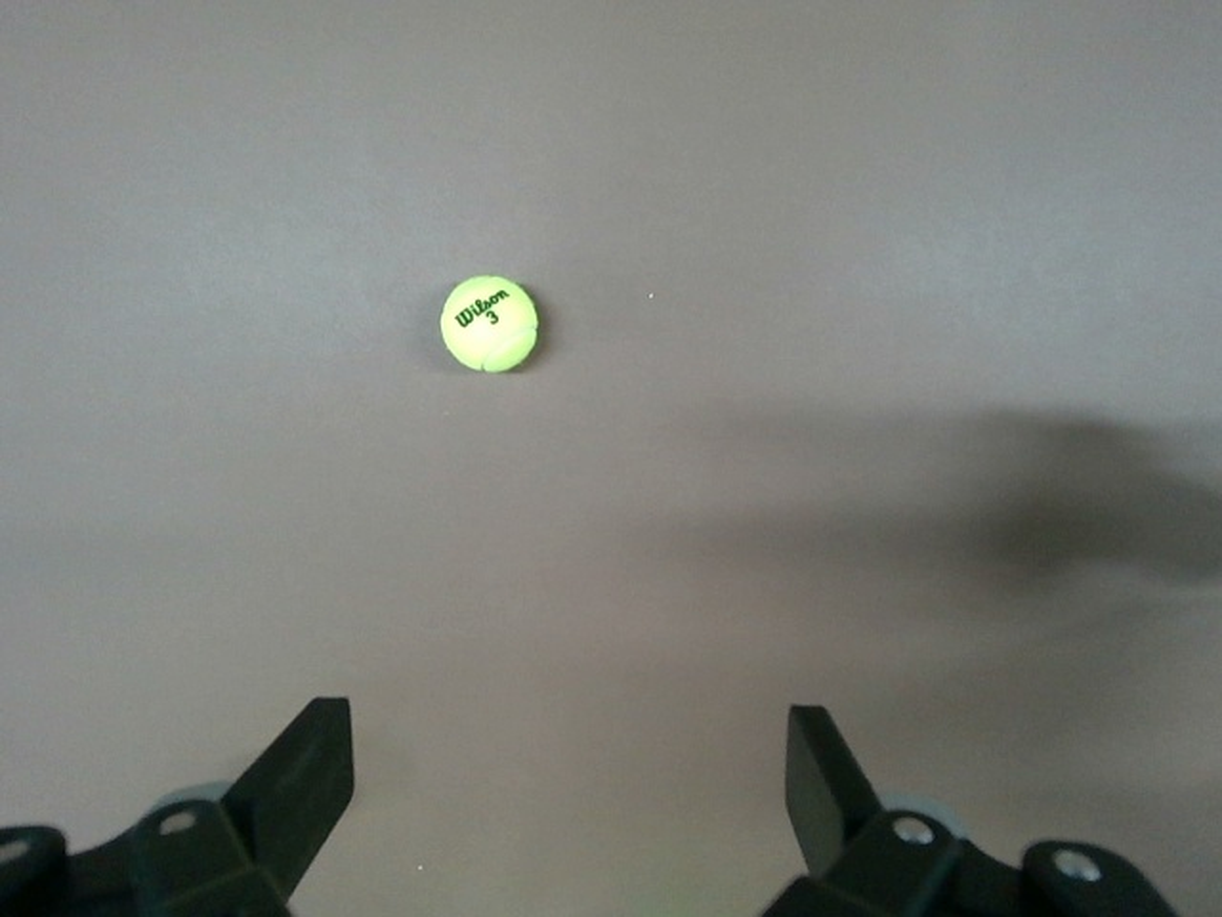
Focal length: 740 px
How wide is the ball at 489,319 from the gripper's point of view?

6.7 centimeters.

